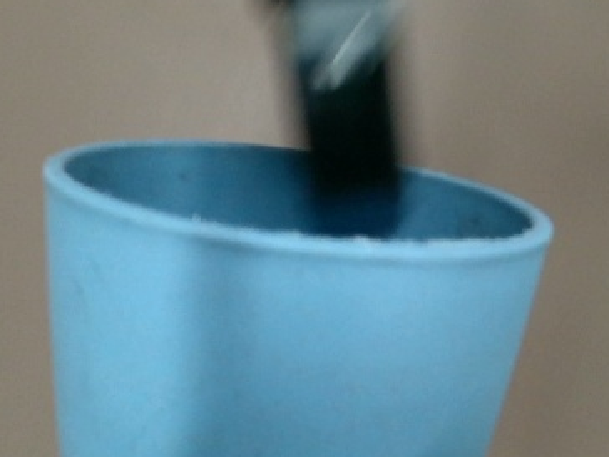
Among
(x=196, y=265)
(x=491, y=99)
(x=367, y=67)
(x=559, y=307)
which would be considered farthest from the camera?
(x=491, y=99)

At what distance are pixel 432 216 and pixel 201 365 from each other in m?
0.07

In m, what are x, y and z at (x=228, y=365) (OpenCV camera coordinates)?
(-0.009, 0.016, 0.076)

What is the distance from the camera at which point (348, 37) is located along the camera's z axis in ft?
0.43

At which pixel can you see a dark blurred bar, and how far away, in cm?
(352, 47), 13.1 cm

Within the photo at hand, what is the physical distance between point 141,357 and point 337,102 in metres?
0.07

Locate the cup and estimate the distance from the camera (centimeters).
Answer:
[283,414], 7.8 centimeters

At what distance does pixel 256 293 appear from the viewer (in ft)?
0.24

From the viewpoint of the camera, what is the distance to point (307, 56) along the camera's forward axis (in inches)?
5.20

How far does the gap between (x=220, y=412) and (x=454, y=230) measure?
0.07 meters

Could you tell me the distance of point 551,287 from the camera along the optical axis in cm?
59.4

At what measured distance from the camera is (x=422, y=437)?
8.6cm

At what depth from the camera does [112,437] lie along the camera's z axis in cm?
8.7

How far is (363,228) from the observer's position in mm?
140

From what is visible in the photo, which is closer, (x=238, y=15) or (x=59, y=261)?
(x=59, y=261)

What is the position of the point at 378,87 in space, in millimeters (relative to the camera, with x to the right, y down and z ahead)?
(15, -28, 132)

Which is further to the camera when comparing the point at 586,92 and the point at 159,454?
the point at 586,92

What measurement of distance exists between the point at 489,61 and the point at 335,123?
57.4 centimetres

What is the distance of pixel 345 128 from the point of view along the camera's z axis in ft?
0.44
